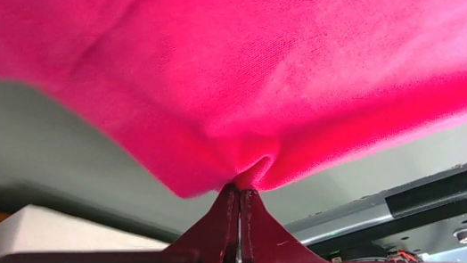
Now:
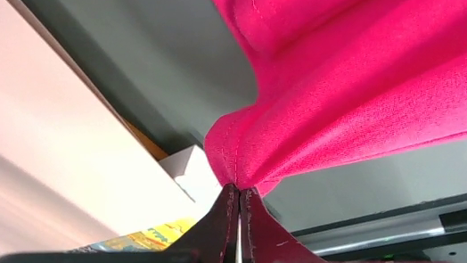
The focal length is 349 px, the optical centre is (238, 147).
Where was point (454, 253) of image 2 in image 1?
[406, 238]
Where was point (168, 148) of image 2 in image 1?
[4, 203]
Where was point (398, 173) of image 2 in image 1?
[327, 177]
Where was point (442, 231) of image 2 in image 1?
[391, 217]
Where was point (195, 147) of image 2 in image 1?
[29, 207]
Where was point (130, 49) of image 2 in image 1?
out of view
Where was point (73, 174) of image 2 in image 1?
out of view
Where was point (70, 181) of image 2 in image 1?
out of view
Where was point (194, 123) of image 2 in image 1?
[20, 174]
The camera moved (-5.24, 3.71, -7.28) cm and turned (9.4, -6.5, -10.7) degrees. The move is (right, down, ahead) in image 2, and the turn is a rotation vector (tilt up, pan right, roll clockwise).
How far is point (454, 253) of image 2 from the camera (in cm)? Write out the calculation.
In image 1: (406, 238)
Lens distortion: small
With the camera's turn undone = (406, 238) rotated by (-9.4, 6.5, 10.7) degrees = (443, 349)
Parallax in y = 349 - 253 = 96 px
Pixels from centre = 349 - 147 = 202 px
Depth = (focal length * move down - pixels from centre * move ahead) / parallax = (349 * 3.71 - 202 * (-7.28)) / 96 = (1294.79 - (-1470.56)) / 96 = 2765.35 / 96 = 28.8 cm
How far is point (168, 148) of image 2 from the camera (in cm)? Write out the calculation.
In image 1: (4, 203)
Lens distortion: small
With the camera's turn undone = (4, 203) rotated by (-9.4, 6.5, 10.7) degrees = (41, 218)
Parallax in x = 41 - 168 = -127 px
Pixels from centre = 41 - 238 = -197 px
Depth = (focal length * move right - pixels from centre * move ahead) / parallax = (349 * (-5.24) - (-197) * (-7.28)) / (-127) = (-1828.76 - 1434.16) / (-127) = -3262.92 / (-127) = 25.7 cm
